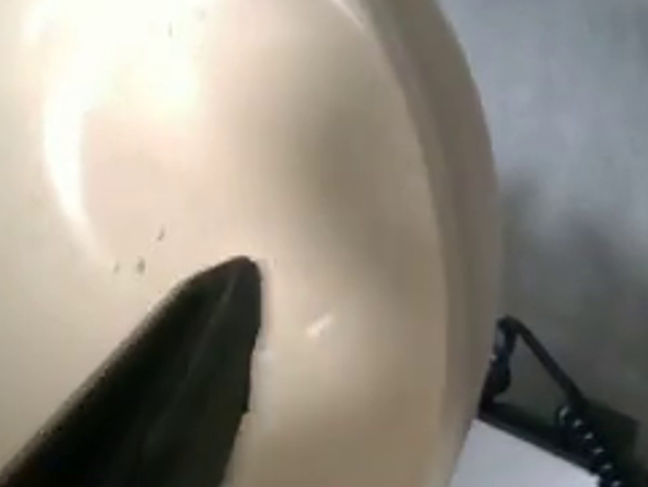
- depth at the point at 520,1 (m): 0.692
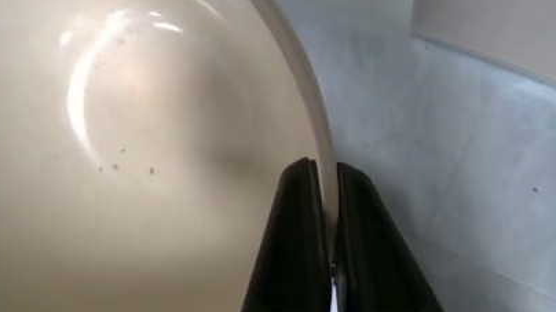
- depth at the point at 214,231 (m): 0.167
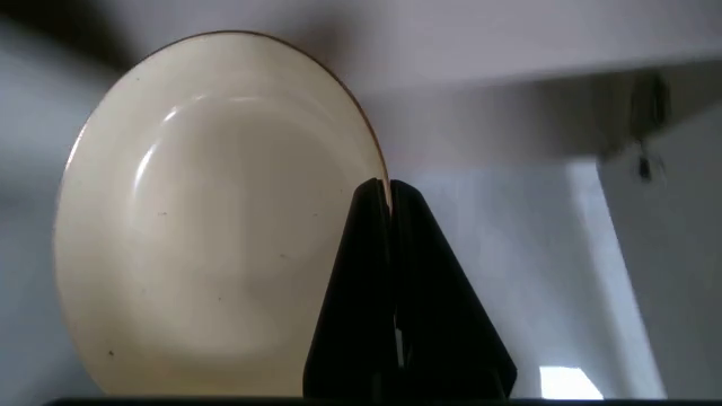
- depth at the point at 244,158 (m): 0.161
